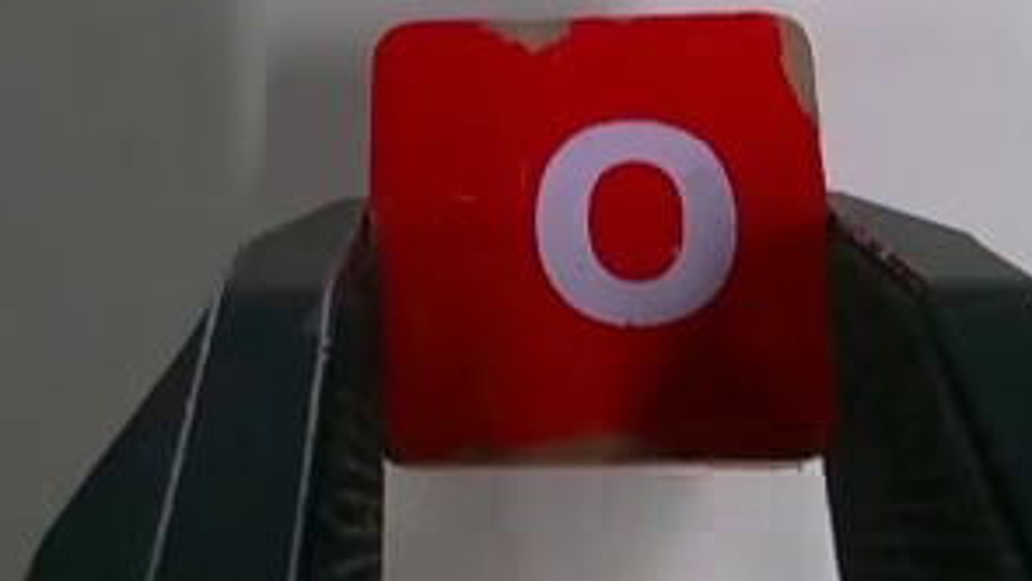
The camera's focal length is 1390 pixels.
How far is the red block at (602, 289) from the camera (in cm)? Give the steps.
Physical span ≈ 3.0 cm
Endpoints: (596, 18), (607, 456)
Span in pixels = sqrt((607 - 596)^2 + (456 - 18)^2) = 438 px
Depth = focal length * physical span / span in pixels = 1390 * 3.0 / 438 = 9.5 cm
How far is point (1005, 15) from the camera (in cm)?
14.0
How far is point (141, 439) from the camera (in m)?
0.068
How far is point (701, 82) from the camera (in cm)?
9.7
